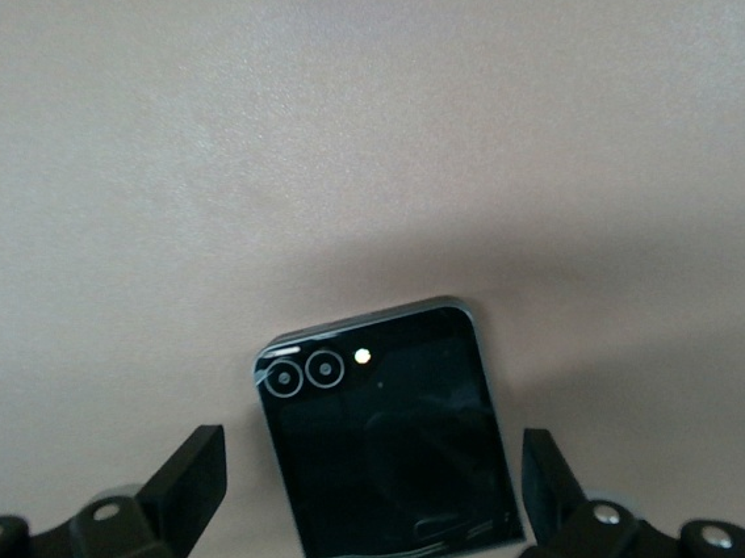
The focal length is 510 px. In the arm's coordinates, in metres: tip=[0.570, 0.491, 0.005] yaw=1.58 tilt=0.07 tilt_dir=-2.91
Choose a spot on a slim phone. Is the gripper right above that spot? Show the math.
Slim phone: at (377, 406)
Spot straight below the gripper: (378, 438)
Offset right in the picture ~ 0.000 m
Offset up in the picture ~ 0.011 m
Picture right, in the arm's axes = (cos(yaw), sin(yaw)) = (cos(1.58), sin(1.58)) = (-0.009, 1.000)
Picture up, in the arm's axes = (-sin(yaw), cos(yaw)) = (-1.000, -0.009)
Move = offset right * picture right + offset up * picture up = 0.000 * (-0.009, 1.000) + 0.011 * (-1.000, -0.009) = (-0.011, 0.000) m
Target = tip + move = (0.570, 0.491) + (-0.011, 0.000) = (0.559, 0.491) m
Distance to move = sqrt((-0.011)**2 + 0.000**2) = 0.011 m
Lined up (within 0.02 m)? 0.011 < 0.02, so yes
